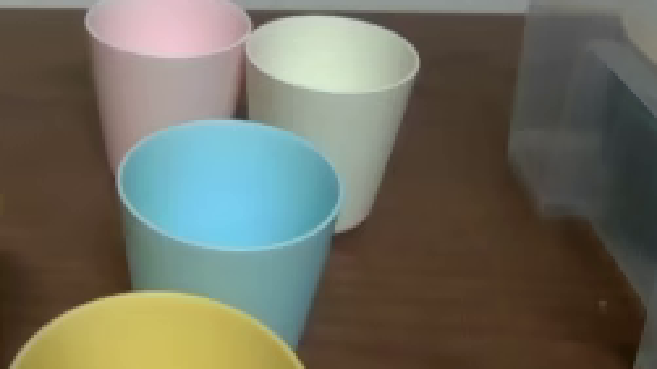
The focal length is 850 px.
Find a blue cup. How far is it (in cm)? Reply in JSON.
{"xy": [229, 189], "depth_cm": 32.2}
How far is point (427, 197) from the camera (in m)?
0.430
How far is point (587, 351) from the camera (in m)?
0.344
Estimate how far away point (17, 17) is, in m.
0.587
